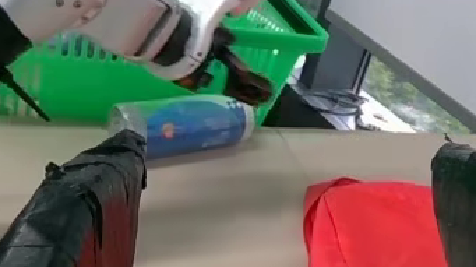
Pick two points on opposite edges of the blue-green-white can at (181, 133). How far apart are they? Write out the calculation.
Real size ≈ 5.6 cm
Opposite edges: (178, 98), (184, 154)
Size in the image = √((184 − 178)² + (154 − 98)²) = 56 px
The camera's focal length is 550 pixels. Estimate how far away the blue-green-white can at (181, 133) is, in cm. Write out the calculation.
Depth = focal length × real size ÷ size in the image = 550 × 5.6 ÷ 56 = 55.0 cm
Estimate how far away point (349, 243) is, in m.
0.444
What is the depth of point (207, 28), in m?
0.426
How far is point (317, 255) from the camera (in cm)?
43.4
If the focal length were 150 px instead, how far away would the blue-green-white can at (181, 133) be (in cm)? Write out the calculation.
Depth = focal length × real size ÷ size in the image = 150 × 5.6 ÷ 56 = 15.0 cm
